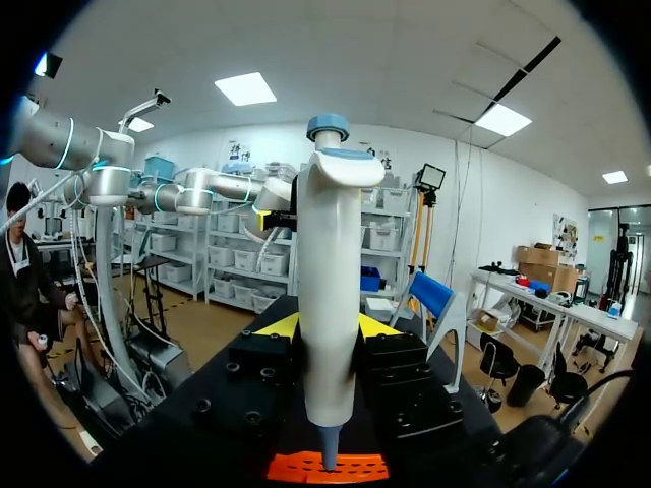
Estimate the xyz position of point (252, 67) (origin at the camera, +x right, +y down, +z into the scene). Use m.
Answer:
(-0.763, -1.684, 1.525)

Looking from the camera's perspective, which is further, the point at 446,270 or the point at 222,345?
the point at 446,270

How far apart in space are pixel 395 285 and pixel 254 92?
2835 millimetres

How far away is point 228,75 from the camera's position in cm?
160.0

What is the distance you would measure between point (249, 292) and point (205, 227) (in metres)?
1.124

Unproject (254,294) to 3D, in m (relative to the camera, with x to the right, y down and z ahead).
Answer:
(-0.843, 0.637, 2.254)

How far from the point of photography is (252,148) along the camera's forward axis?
9.282 ft

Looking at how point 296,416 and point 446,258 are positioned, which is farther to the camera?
point 446,258

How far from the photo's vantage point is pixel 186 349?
4.426 ft

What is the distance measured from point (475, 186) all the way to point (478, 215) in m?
0.417

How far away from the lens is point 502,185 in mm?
2474

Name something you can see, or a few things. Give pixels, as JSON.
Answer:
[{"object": "orange basket", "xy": [356, 469]}, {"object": "white pipette", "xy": [329, 294]}]

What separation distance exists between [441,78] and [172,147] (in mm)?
4349

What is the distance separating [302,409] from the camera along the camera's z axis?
33.2 cm

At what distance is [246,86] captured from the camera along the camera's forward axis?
1812 mm

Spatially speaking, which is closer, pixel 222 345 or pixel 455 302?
pixel 455 302

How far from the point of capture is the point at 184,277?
2657 millimetres

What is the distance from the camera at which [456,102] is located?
5.512ft
